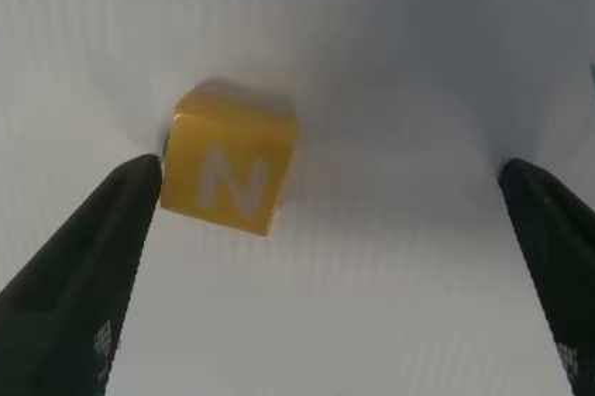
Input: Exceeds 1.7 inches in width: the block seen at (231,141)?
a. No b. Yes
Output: a
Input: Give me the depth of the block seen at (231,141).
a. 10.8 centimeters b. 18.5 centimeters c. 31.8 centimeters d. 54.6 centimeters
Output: a
